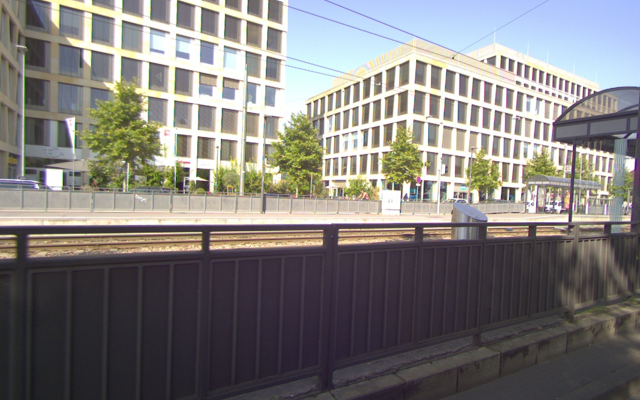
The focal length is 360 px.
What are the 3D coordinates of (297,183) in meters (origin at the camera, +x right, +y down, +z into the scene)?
(-2.38, -1.65, 38.56)

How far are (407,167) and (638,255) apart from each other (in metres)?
31.5

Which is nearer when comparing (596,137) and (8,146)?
(596,137)

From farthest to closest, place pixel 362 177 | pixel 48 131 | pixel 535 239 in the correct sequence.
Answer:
pixel 362 177 → pixel 48 131 → pixel 535 239

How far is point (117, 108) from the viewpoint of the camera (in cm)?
2396

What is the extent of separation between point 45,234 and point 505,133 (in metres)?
59.9

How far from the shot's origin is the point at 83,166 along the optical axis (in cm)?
3137

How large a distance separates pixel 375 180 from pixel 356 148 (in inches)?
273

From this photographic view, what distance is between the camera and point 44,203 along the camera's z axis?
44.5 feet

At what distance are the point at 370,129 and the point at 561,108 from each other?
47427 millimetres

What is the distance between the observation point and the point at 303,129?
31153 millimetres

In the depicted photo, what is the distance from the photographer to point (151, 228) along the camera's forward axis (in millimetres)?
11403

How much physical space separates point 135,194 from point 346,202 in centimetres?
1055

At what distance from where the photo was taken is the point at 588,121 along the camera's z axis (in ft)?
19.5

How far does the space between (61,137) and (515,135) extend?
61.9m

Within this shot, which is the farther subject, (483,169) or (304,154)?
(483,169)

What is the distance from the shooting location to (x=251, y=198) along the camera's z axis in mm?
17443

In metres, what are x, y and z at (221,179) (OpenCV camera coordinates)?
(-10.98, -2.16, 40.27)

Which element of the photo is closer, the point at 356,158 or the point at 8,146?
the point at 8,146

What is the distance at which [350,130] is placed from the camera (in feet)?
190

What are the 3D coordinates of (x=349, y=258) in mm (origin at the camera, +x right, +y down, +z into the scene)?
(452, 868, 5456)

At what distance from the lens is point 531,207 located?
27.8 meters

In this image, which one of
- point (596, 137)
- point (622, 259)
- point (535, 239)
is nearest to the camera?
point (622, 259)
